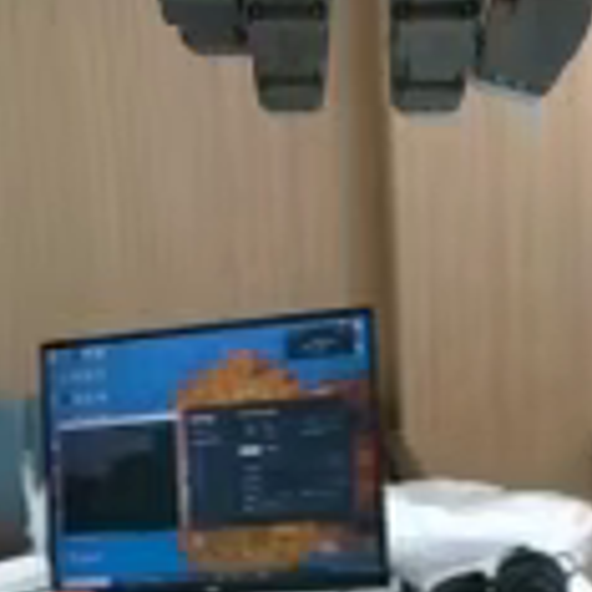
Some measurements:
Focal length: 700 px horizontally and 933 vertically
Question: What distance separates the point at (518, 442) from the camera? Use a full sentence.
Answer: Measured from the camera, the point at (518, 442) is 266.7 cm away.

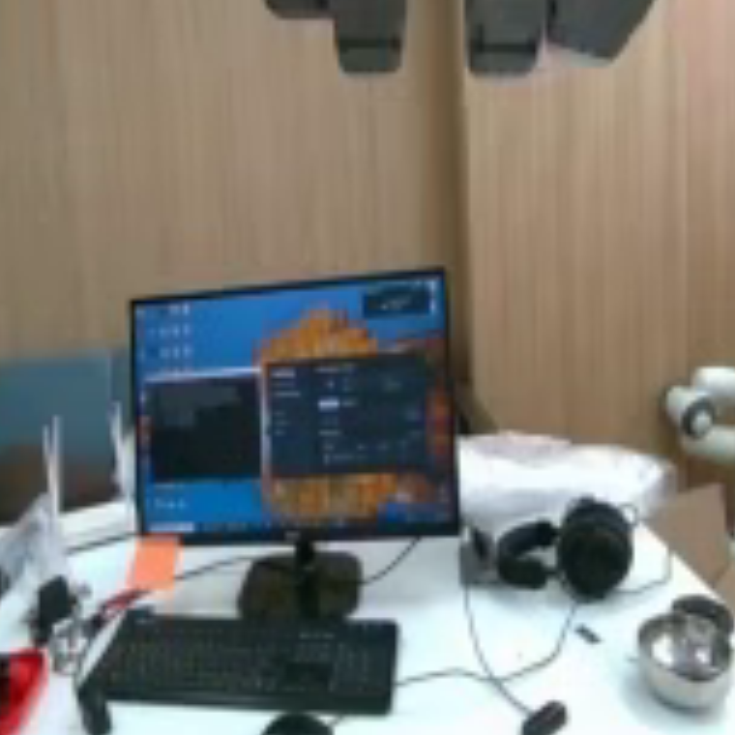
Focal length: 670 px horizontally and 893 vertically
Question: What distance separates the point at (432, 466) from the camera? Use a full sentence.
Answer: Measured from the camera, the point at (432, 466) is 108.7 cm away.

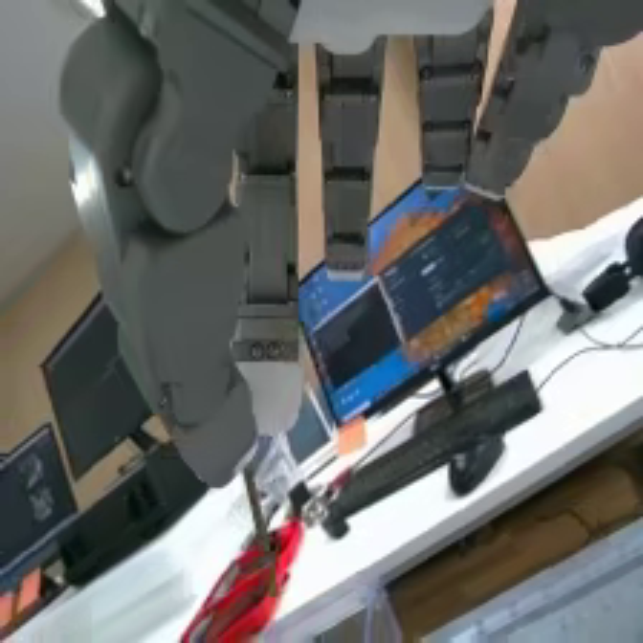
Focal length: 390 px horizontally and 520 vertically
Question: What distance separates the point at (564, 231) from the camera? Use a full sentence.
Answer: Measured from the camera, the point at (564, 231) is 220.1 cm away.

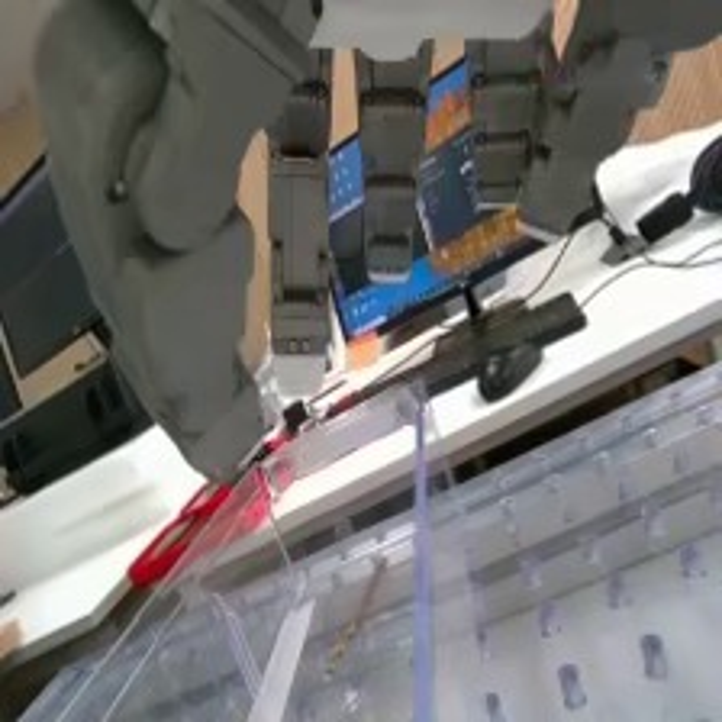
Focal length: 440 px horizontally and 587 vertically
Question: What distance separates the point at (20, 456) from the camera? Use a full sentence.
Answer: Measured from the camera, the point at (20, 456) is 100.7 cm away.

